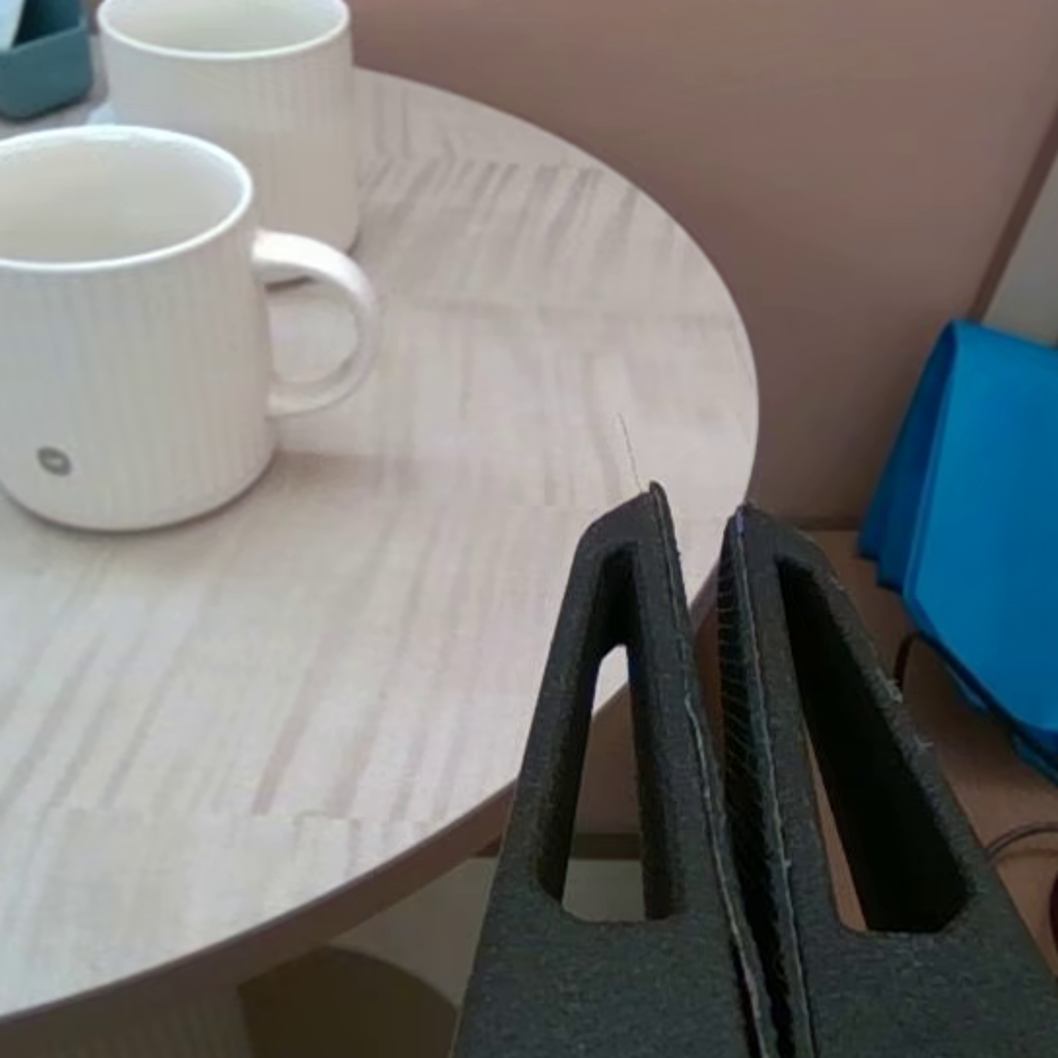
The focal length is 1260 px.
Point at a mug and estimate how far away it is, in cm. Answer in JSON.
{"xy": [49, 197], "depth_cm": 38.0}
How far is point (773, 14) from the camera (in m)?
0.696
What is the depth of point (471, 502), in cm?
41.1
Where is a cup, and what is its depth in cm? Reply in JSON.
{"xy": [222, 90], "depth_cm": 45.0}
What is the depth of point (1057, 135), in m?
0.732
